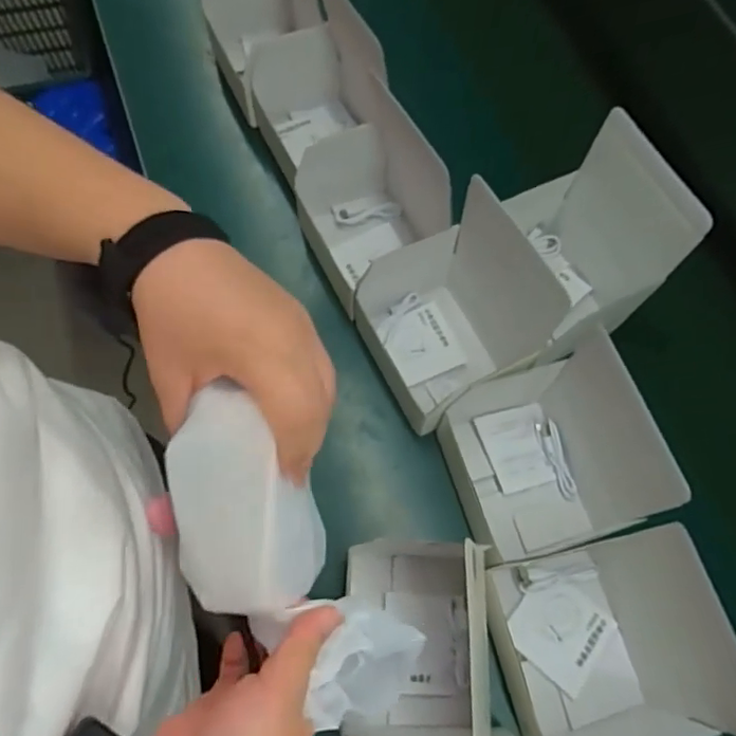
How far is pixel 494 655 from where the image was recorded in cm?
53.9

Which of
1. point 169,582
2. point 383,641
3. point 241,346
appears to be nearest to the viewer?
point 241,346

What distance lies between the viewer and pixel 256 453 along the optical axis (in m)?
0.298

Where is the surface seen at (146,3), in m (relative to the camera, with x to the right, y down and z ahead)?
(-0.361, -0.593, 0.974)

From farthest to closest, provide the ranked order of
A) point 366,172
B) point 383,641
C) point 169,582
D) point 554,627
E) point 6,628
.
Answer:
point 366,172
point 554,627
point 169,582
point 383,641
point 6,628

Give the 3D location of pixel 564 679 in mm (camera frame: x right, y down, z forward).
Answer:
(172, 273, 523)

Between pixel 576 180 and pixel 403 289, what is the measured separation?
201mm

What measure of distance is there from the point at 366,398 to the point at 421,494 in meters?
0.115

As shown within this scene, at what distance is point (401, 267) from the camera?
596mm

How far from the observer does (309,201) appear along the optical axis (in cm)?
68.3

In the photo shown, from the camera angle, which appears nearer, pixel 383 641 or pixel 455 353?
pixel 383 641

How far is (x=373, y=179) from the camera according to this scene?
2.287 feet

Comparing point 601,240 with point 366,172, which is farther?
point 366,172

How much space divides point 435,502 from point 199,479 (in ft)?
1.095

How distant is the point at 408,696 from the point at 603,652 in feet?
0.587

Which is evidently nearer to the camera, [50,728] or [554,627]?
[50,728]

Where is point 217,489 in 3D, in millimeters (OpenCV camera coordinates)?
(-77, 62, 304)

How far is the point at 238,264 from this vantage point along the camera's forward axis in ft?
1.092

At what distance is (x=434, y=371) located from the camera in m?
0.625

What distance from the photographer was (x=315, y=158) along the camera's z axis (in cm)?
63.1

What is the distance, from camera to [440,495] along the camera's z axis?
59.0 centimetres

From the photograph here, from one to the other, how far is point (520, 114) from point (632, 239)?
61.7 centimetres

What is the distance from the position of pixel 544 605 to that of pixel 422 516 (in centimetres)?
13.5
